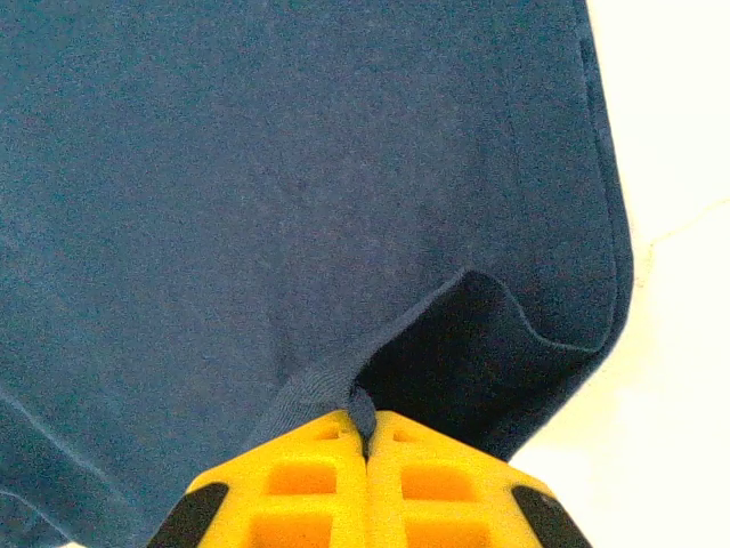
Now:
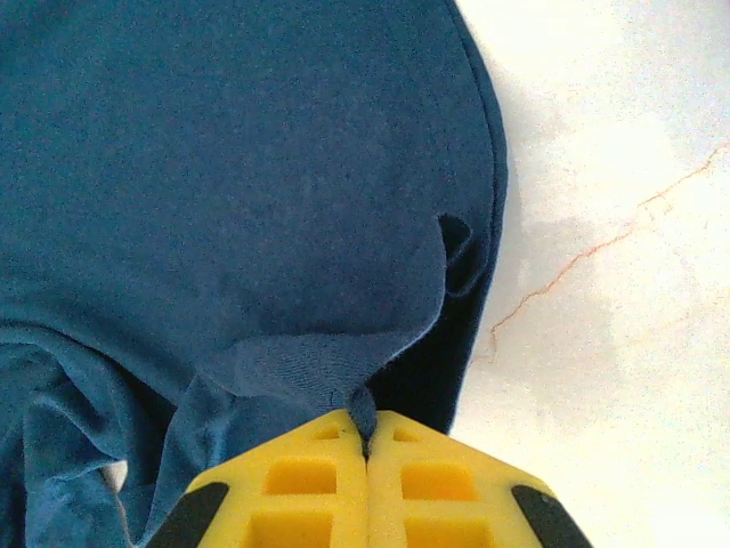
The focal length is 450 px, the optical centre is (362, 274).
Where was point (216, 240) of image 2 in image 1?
[288, 103]
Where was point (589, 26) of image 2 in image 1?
out of view
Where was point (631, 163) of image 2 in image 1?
out of view
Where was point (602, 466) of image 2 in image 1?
out of view
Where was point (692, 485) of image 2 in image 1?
out of view
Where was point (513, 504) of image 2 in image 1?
on the gripper
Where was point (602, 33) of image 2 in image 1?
out of view
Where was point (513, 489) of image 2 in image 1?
on the gripper
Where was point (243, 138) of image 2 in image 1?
out of view
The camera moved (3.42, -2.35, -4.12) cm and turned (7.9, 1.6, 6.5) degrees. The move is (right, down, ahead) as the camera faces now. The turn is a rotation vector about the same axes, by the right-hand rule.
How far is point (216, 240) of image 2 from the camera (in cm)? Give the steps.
Same point in image 1: (288, 103)
Lens distortion: small
With the camera's turn undone = (288, 103) rotated by (-7.9, -1.6, -6.5) degrees = (263, 180)
Disparity in y = 180 − 240 = -60 px
Pixels from centre = 180 − 274 = -94 px
Depth = (focal length × move down − pixels from centre × move ahead) / disparity = (450 × (-2.35) − (-94) × (-4.12)) / (-60) = (-1057.5 − 387.28) / (-60) = -1444.78 / (-60) = 24.1 cm
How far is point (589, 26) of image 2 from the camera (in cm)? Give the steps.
Same point in image 1: out of view, so can't triangulate
Estimated depth ≈ 16.9 cm
